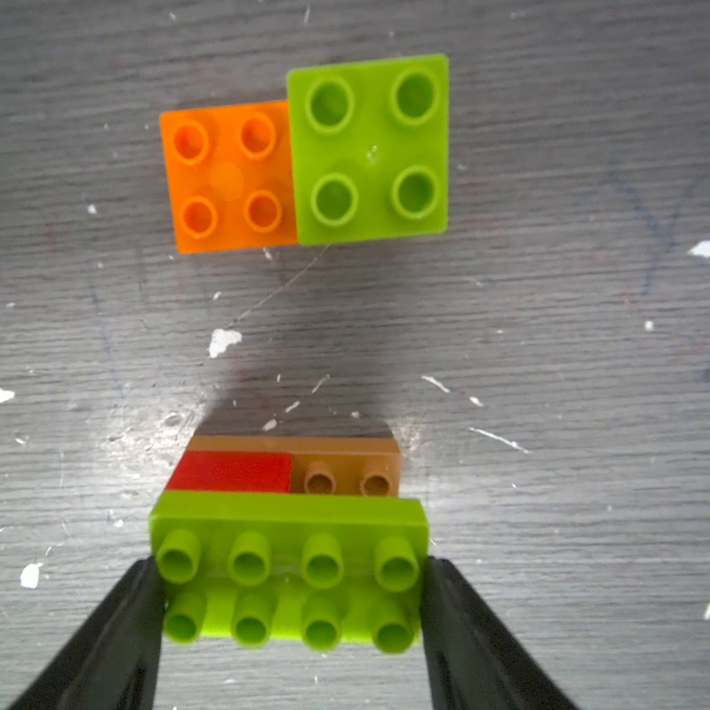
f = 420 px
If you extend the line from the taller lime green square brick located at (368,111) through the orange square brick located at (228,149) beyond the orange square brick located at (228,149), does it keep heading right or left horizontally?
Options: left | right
left
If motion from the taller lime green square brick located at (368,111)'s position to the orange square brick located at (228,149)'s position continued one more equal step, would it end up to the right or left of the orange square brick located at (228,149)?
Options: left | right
left
